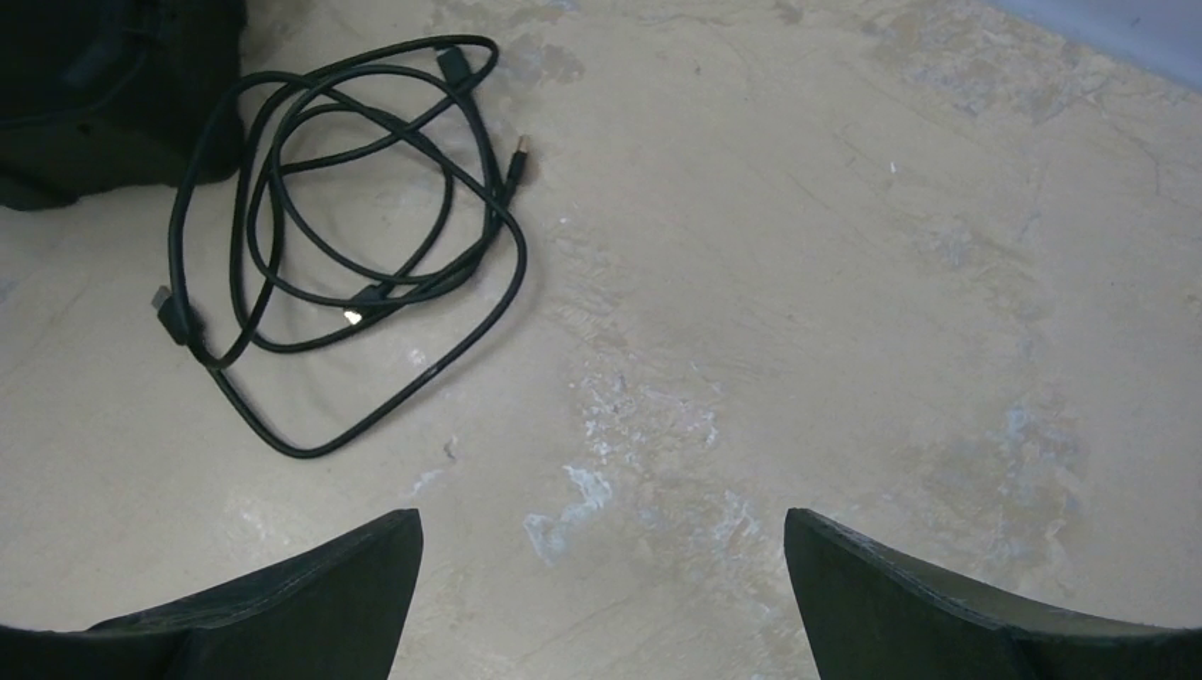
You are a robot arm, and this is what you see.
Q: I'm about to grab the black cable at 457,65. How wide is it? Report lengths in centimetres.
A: Maybe 24.7 cm.
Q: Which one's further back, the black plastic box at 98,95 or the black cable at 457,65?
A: The black cable is farther.
